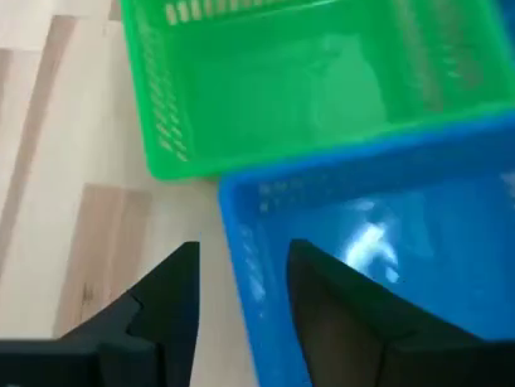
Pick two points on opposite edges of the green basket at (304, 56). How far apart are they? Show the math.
Real span ≈ 16.0 cm
Opposite edges: (132, 73), (495, 11)
Apparent span = √((495 - 132)² + (73 - 11)²) = 368 px
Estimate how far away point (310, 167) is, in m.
0.170
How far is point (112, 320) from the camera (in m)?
0.063
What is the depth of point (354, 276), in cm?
8.2
